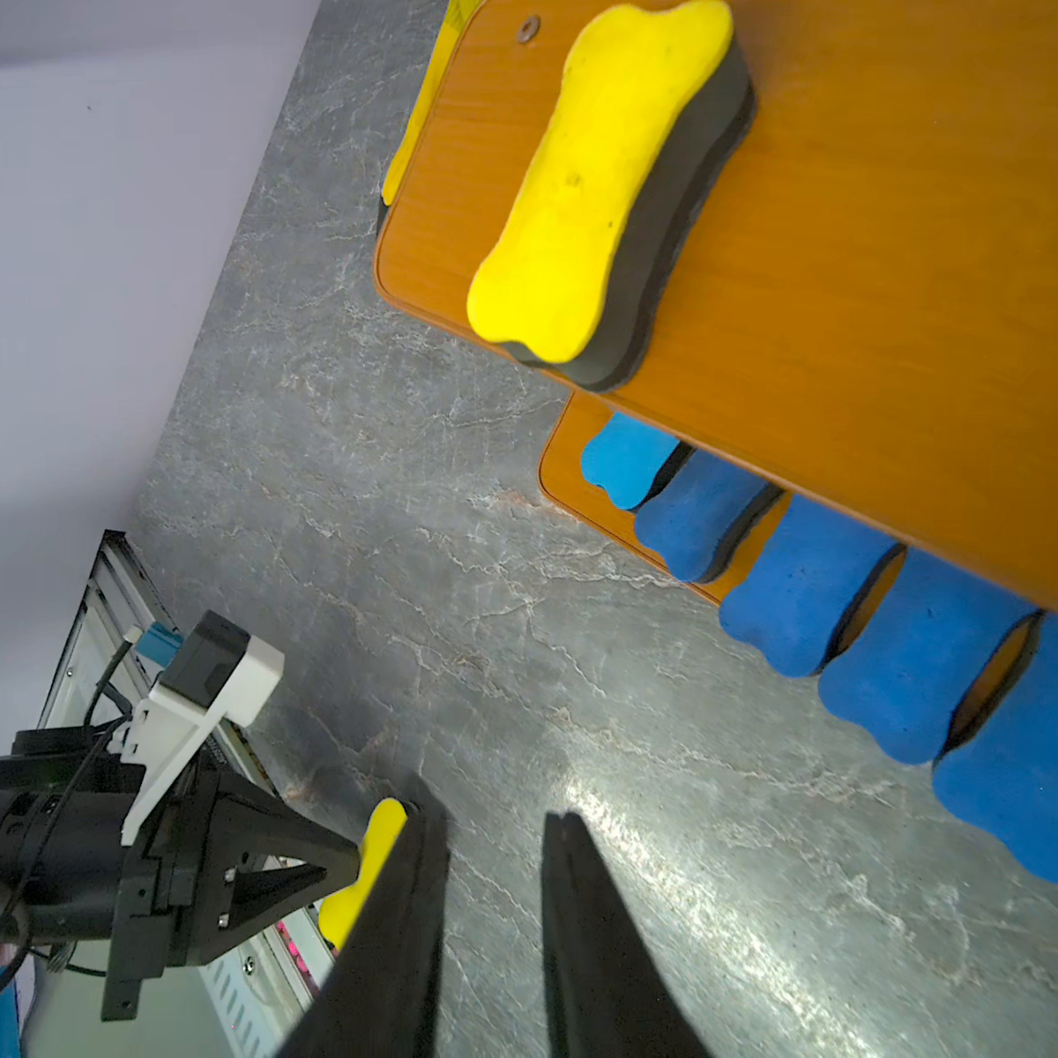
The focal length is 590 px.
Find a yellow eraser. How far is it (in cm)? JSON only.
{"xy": [644, 134], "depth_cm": 11.6}
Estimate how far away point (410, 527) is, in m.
0.37
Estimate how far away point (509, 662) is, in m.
0.31
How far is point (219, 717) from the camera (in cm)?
25.9
